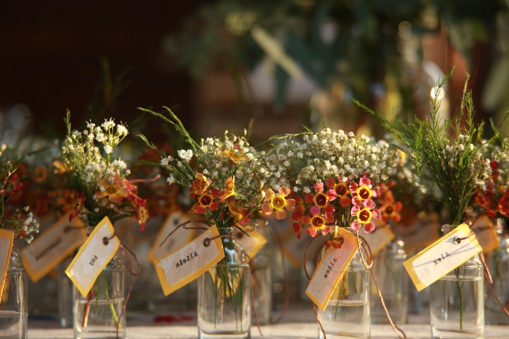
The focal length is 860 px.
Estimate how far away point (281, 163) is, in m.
0.56
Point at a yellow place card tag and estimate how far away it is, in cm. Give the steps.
Location: (331, 270)
Edge pixels: (313, 302), (351, 234)
Apparent size = sqrt((351 - 313)^2 + (302 - 234)^2) = 78 px
Actual size ≈ 5.0 cm
Depth = focal length * actual size / apparent size = 860 * 5.0 / 78 = 55.1 cm
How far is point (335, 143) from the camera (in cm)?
54.8
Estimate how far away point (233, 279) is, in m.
0.58
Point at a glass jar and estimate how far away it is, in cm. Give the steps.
Location: (458, 301)
Edge pixels: (454, 337), (456, 226)
Apparent size = sqrt((456 - 454)^2 + (337 - 226)^2) = 111 px
Actual size ≈ 7.4 cm
Depth = focal length * actual size / apparent size = 860 * 7.4 / 111 = 57.3 cm
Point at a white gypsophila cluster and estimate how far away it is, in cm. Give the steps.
Location: (332, 157)
Edge pixels: (269, 157), (394, 155)
Apparent size = sqrt((394 - 269)^2 + (157 - 155)^2) = 125 px
Actual size ≈ 8.1 cm
Depth = focal length * actual size / apparent size = 860 * 8.1 / 125 = 55.7 cm
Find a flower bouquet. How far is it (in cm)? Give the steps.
Location: (457, 190)
Edge pixels: (437, 84), (466, 334)
Apparent size = sqrt((466 - 437)^2 + (334 - 84)^2) = 252 px
Actual size ≈ 16.7 cm
Depth = focal length * actual size / apparent size = 860 * 16.7 / 252 = 57.0 cm
